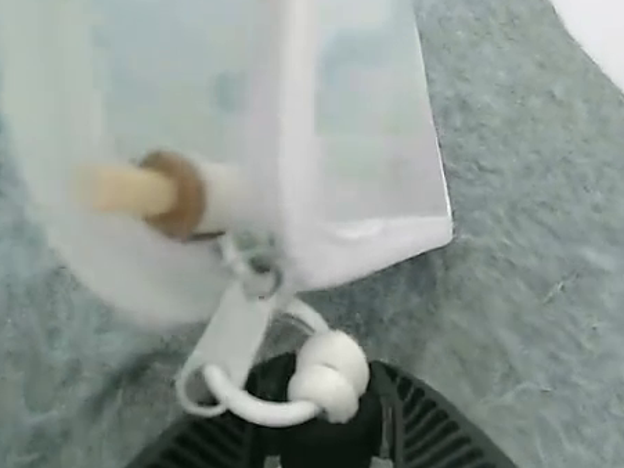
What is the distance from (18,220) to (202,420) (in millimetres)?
130

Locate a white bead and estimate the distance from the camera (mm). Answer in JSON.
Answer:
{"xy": [331, 363], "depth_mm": 117}

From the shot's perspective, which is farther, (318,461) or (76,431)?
(76,431)

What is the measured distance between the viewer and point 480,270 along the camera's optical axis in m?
0.26

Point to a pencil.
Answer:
(136, 191)

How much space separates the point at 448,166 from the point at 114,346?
16.7 centimetres

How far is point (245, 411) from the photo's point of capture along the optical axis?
0.10 meters

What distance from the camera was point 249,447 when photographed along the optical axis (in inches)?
4.01

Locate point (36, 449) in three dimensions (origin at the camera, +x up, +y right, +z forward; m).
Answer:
(-0.057, -0.073, 0.173)

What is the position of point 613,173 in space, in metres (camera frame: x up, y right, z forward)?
(0.033, 0.163, 0.326)

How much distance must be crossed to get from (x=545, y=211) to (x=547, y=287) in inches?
1.77

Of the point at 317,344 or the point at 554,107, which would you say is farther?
the point at 554,107

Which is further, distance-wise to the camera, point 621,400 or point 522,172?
point 522,172

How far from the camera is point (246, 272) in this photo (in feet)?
0.39

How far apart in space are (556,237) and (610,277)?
3.1cm

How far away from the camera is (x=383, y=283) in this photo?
0.773 feet

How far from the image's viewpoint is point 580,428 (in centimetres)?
23.1

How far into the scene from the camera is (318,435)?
0.359ft

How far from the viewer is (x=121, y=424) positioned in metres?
0.18
